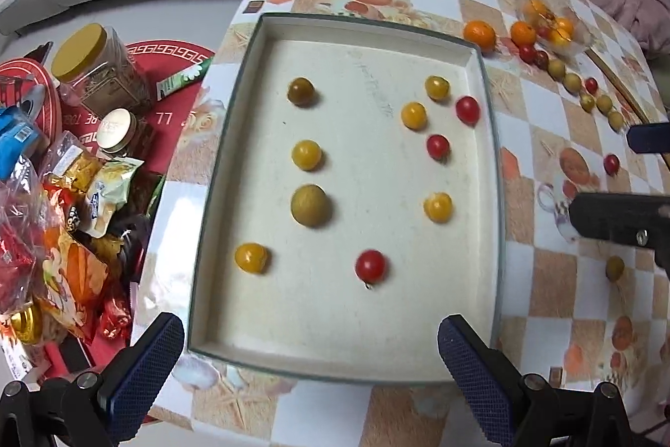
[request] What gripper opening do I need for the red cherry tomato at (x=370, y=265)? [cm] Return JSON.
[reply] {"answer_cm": 2.2}
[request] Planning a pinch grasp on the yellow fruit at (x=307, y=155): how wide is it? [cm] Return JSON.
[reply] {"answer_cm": 2.2}
